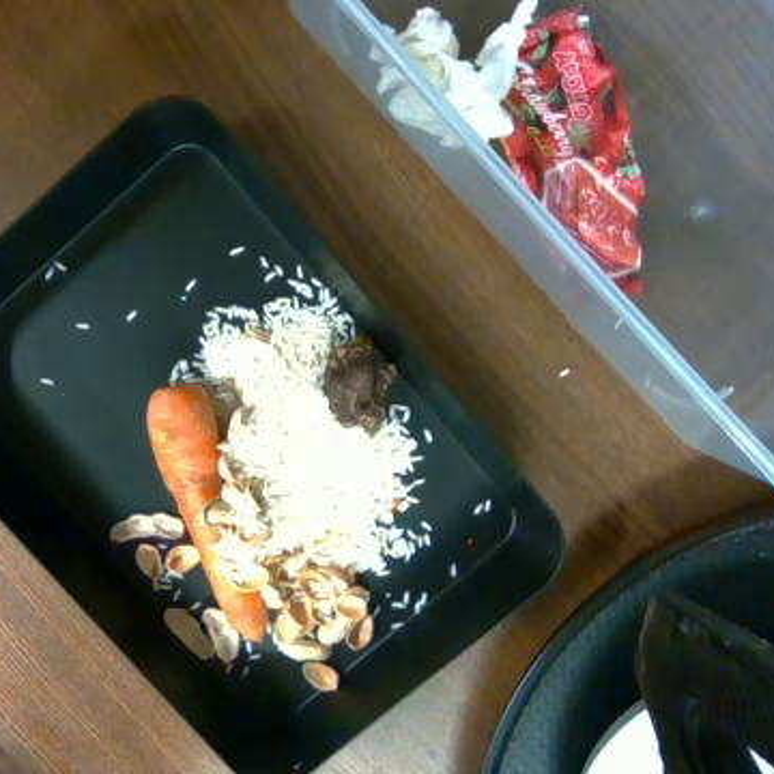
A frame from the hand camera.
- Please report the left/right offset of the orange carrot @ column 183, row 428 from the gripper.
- Left by 5.4 centimetres
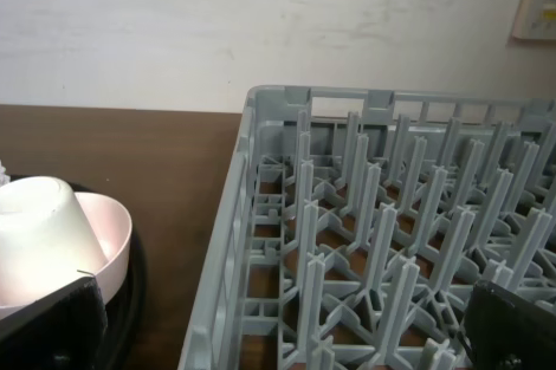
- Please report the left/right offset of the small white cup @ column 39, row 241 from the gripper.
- Left by 17.1 centimetres
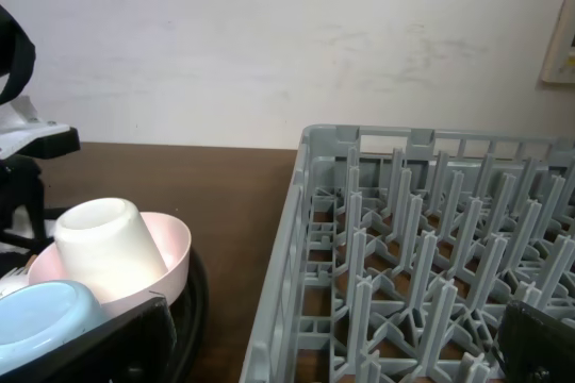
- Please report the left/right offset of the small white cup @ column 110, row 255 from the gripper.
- Left by 17.4 centimetres
